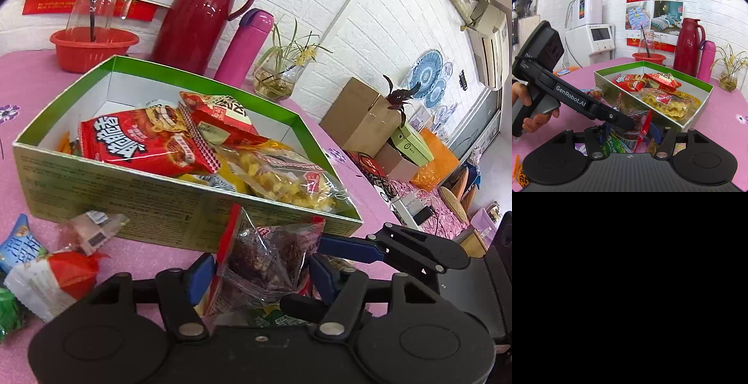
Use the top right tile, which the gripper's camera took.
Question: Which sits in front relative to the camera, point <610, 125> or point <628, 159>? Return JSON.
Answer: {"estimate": "point <628, 159>"}

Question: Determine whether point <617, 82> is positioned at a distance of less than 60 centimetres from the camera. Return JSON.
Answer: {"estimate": true}

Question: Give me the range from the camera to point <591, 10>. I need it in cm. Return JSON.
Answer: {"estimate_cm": 58.3}

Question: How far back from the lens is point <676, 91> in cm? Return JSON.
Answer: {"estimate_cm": 24.5}

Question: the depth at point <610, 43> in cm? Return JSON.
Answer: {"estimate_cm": 78.0}

